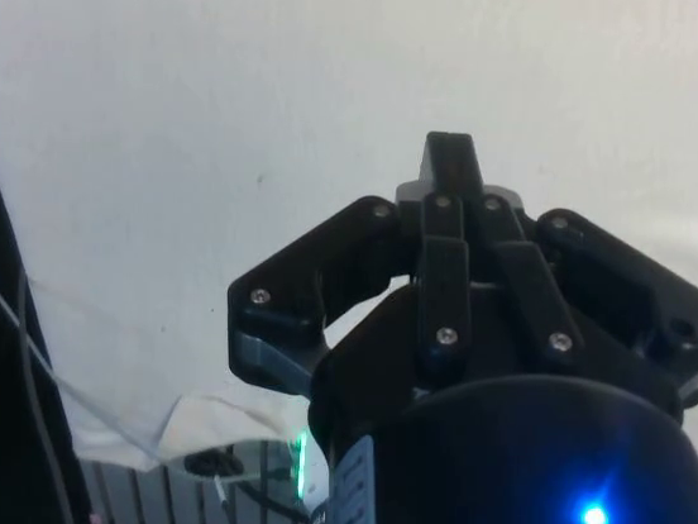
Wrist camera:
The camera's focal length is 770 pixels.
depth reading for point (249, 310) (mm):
156
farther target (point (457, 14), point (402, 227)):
point (457, 14)
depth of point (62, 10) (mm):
560
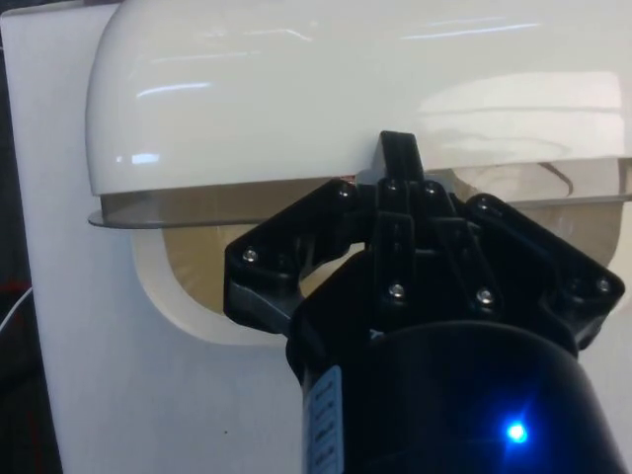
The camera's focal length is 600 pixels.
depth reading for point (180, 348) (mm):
588
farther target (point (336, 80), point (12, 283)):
point (12, 283)
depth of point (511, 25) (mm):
244
